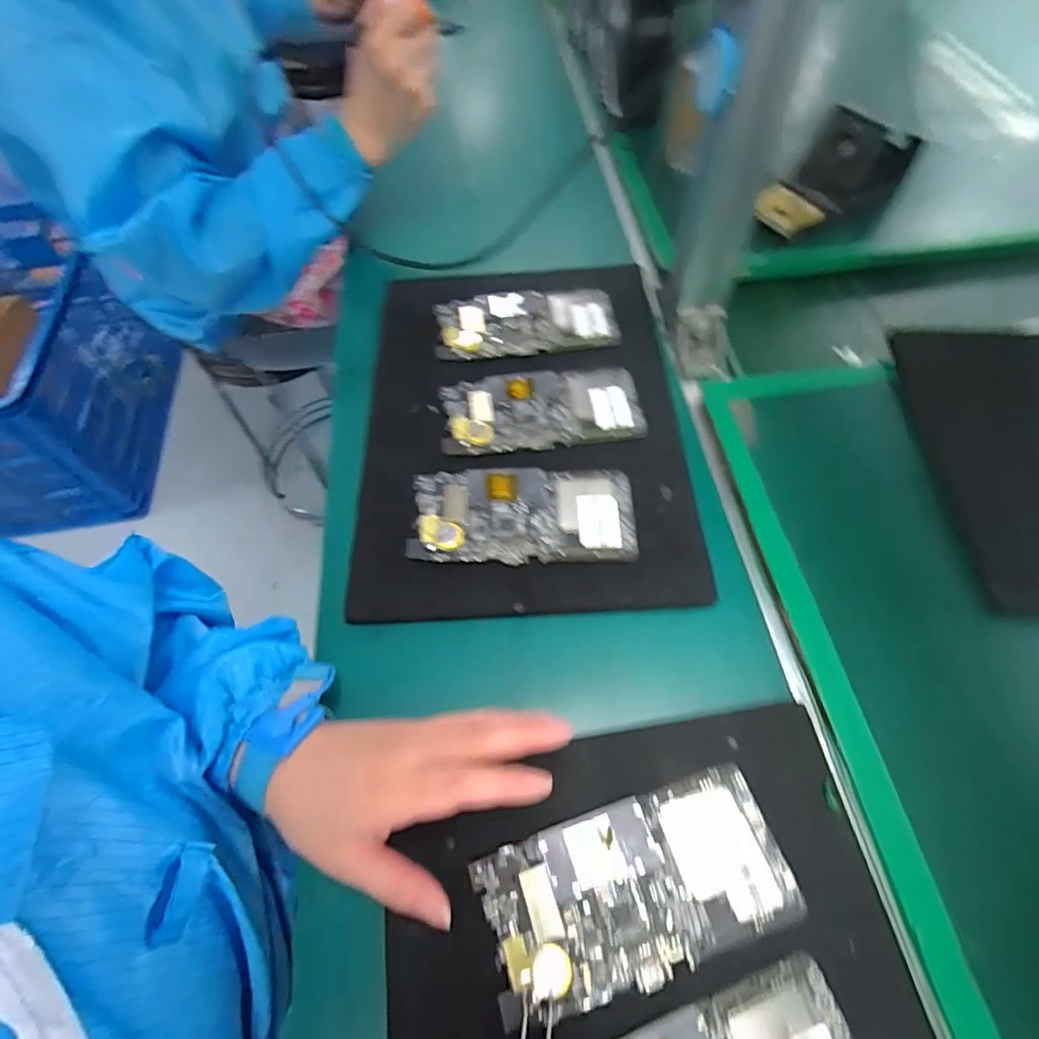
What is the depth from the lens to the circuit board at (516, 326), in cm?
49.8
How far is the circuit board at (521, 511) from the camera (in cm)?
39.5
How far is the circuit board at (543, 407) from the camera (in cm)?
44.7
